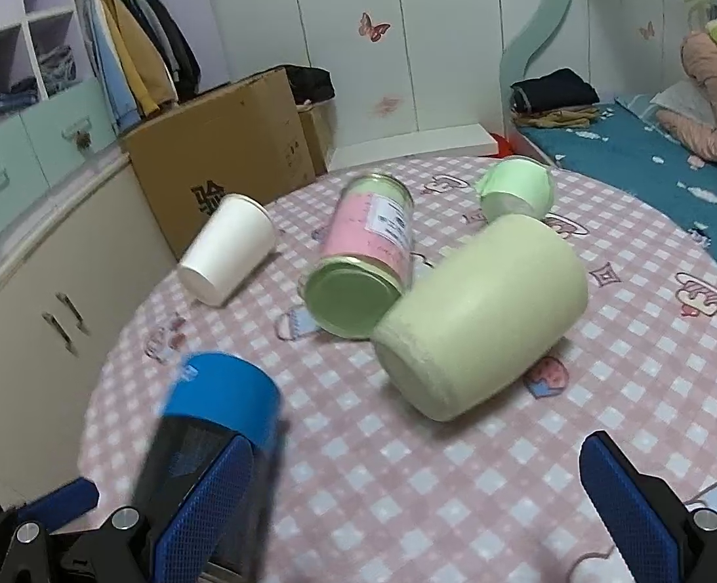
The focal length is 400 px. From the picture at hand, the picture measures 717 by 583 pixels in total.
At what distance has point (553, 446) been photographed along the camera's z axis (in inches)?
7.00

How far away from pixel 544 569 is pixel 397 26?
5.588 feet

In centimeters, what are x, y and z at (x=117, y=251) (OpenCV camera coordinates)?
(-65.8, -11.9, 95.5)

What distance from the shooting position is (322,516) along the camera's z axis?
7.20 inches

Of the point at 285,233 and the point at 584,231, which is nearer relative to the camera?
the point at 584,231

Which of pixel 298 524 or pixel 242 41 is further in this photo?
pixel 242 41

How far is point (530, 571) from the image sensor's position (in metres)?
0.133

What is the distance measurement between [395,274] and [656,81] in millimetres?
1967

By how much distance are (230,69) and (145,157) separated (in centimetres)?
72.3

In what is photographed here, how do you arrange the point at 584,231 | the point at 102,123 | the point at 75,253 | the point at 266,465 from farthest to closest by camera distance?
the point at 102,123 → the point at 75,253 → the point at 584,231 → the point at 266,465

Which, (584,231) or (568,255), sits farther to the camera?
(584,231)

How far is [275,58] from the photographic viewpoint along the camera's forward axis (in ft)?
4.744

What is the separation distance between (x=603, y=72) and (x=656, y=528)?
1.930 meters

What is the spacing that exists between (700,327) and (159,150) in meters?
1.184

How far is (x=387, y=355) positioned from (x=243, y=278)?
0.715ft

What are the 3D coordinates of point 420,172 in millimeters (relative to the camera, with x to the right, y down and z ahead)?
(74, -148, 483)

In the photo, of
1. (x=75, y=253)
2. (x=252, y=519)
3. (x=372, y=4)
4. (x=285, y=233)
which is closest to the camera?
(x=252, y=519)

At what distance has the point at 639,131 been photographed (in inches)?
46.54

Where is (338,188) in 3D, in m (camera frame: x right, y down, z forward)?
(-0.026, -0.129, 0.499)

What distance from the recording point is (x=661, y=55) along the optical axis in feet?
4.022

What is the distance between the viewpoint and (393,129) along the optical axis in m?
1.634

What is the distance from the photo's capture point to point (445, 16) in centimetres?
132.0

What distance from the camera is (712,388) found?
164mm
